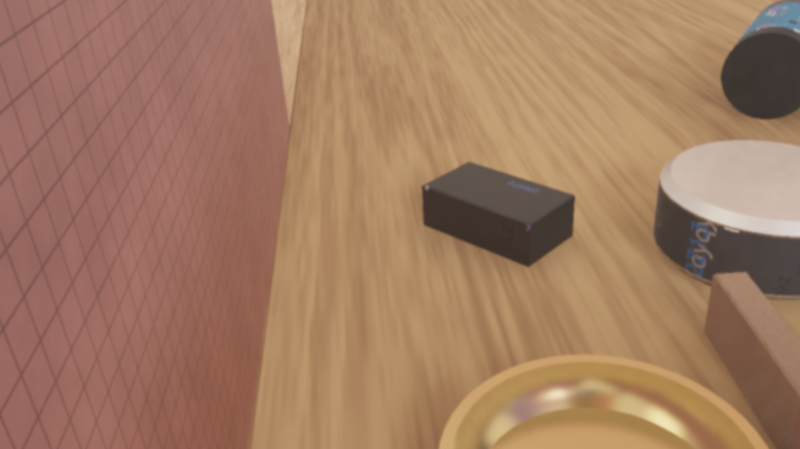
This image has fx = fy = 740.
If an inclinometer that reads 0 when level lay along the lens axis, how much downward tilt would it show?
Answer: Roughly 29 degrees
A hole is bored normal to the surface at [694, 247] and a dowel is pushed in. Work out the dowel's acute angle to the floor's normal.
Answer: Roughly 90 degrees
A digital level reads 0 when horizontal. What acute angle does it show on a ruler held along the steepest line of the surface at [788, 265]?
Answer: Roughly 90 degrees
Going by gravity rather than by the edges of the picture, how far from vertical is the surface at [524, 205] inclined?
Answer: Roughly 90 degrees
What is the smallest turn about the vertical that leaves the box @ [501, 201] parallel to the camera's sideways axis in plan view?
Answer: Roughly 44 degrees
